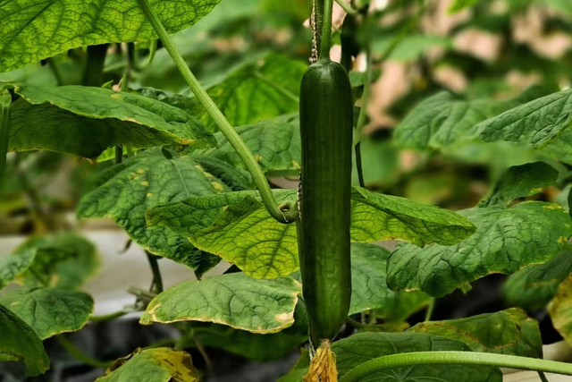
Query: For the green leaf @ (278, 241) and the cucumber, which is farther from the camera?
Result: the green leaf
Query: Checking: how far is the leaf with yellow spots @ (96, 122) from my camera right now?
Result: 85.0cm
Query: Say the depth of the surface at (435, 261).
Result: 85.0cm
